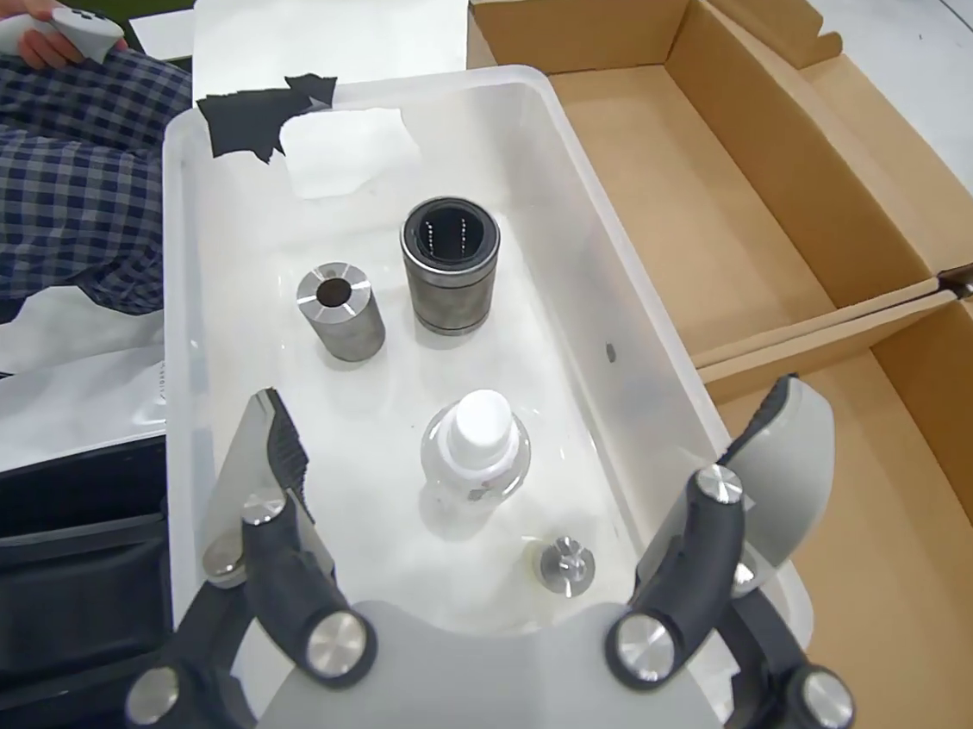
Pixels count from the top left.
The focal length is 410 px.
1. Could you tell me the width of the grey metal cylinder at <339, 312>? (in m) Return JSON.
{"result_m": 0.037}
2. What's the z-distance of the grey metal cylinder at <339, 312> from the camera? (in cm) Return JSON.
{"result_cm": 21.2}
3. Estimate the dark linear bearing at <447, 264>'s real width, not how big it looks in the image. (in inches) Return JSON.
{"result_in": 1.8}
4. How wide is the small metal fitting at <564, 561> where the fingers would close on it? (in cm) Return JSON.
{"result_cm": 3.2}
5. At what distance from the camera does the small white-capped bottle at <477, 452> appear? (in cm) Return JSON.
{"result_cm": 11.3}
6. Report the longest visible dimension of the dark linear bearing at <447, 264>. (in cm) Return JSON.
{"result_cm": 8.0}
